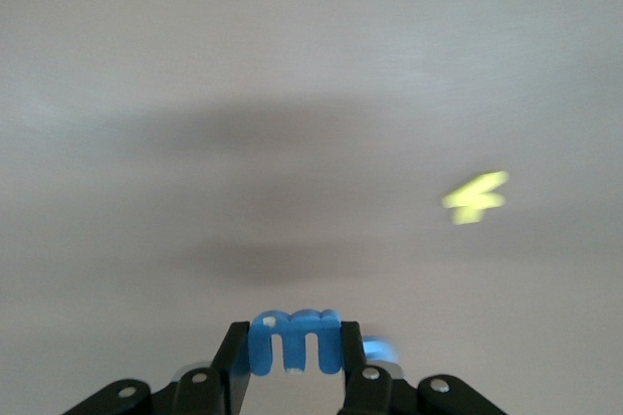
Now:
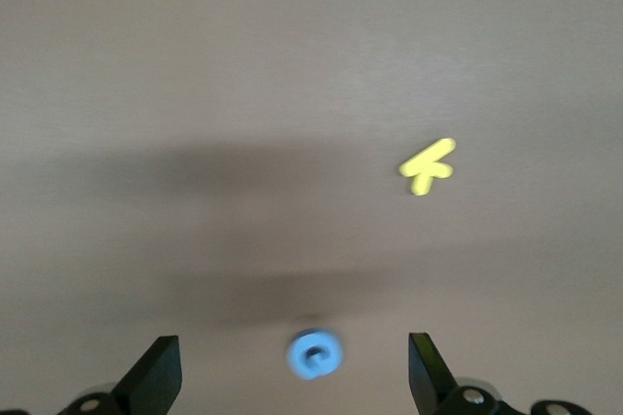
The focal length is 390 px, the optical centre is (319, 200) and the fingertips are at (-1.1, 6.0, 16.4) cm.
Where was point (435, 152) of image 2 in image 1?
[482, 184]
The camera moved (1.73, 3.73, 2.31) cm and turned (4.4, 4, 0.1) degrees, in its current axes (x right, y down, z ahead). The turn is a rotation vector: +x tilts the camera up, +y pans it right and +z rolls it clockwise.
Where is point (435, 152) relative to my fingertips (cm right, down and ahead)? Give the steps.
In image 1: (482, 184)
Lens distortion: small
Without the rotation = (482, 184) rotated by (-4.4, -4, -0.1) degrees = (451, 214)
Disparity in y = 214 - 152 = 62 px
Pixels from centre = 214 - 200 = 14 px
Depth = (focal length * move down - pixels from centre * move ahead) / disparity = (390 * 3.73 - 14 * 2.31) / 62 = (1454.7 - 32.34) / 62 = 1422.36 / 62 = 22.9 cm
Right of the camera = (x - centre x) * depth / focal length = (435 - 319) * 22.9 / 390 = 6.8 cm
Down from the camera = (y - centre y) * depth / focal length = (152 - 200) * 22.9 / 390 = -2.8 cm
From the fingertips = (right, down, depth) - fingertips = (6.8, -2.8, 22.9) - (-1.1, 6.0, 16.4) = (7.9, -8.8, 6.5) cm
Would closing now pinch that exact spot? no
